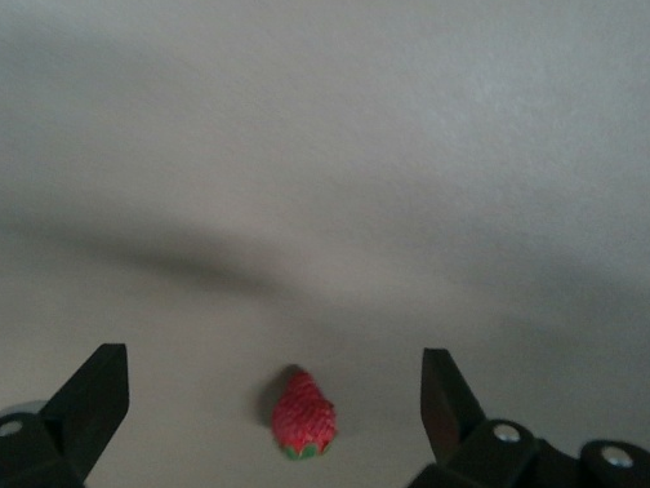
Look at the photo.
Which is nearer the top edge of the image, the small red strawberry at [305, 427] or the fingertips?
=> the fingertips
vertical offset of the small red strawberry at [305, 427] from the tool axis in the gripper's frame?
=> down by 0.057m
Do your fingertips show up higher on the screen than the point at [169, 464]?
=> yes
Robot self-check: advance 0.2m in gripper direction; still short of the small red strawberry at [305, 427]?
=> no
